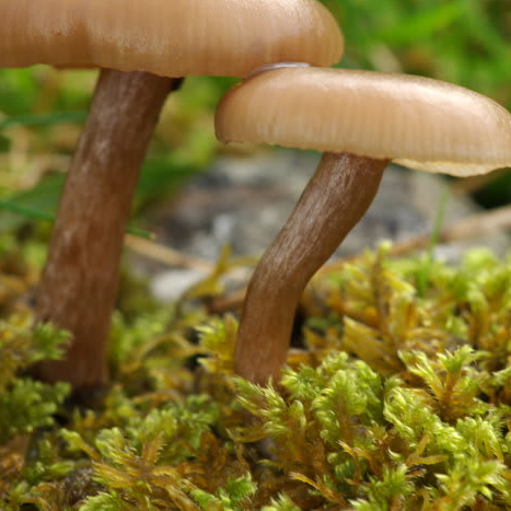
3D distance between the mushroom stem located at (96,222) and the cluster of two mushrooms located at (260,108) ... 1.0 inches
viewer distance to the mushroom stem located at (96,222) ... 3.8 inches
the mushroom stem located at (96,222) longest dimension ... 1.1 inches
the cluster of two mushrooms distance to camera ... 3.1 inches
